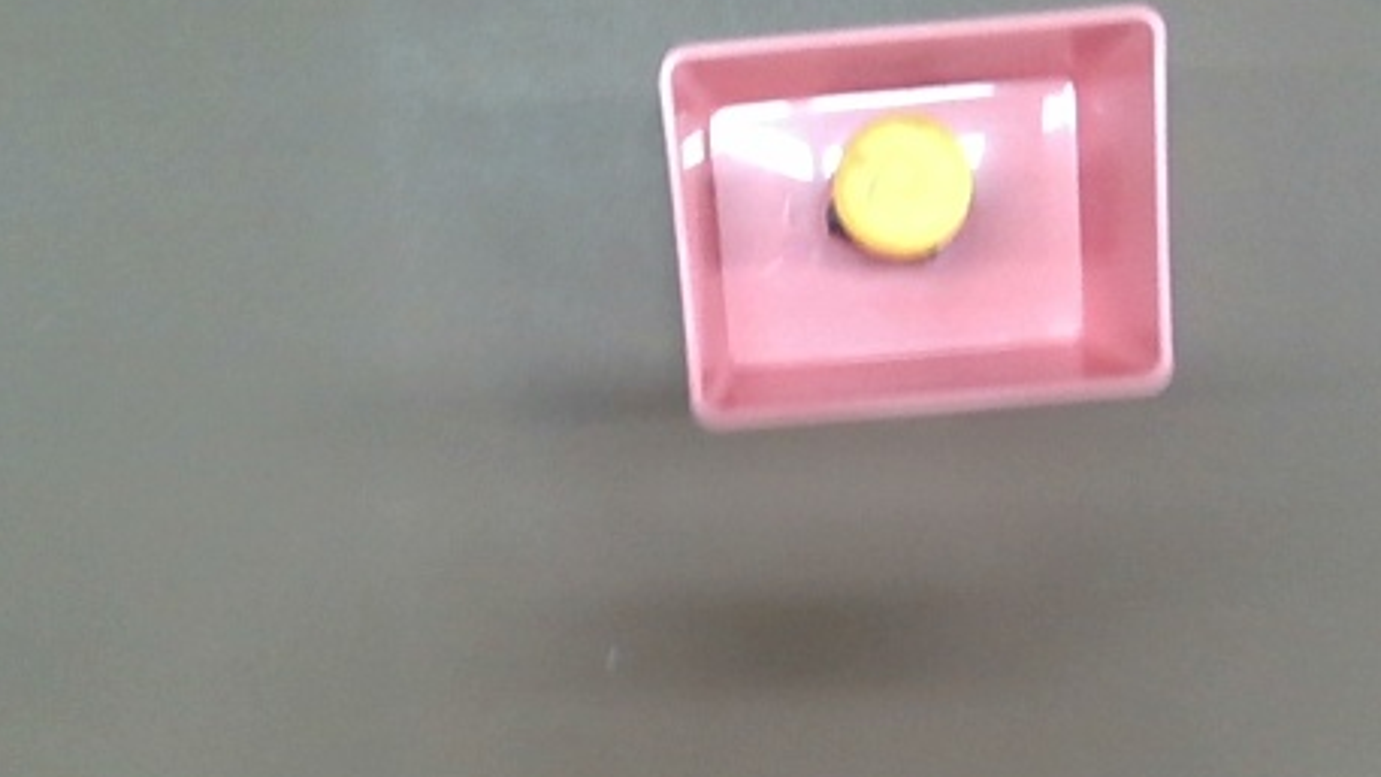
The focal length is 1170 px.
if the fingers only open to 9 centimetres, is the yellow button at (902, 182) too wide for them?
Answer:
no
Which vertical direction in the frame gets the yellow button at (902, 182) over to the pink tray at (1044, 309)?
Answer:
down
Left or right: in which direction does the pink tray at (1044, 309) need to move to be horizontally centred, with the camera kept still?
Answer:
left
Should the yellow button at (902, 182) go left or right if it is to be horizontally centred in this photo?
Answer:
left
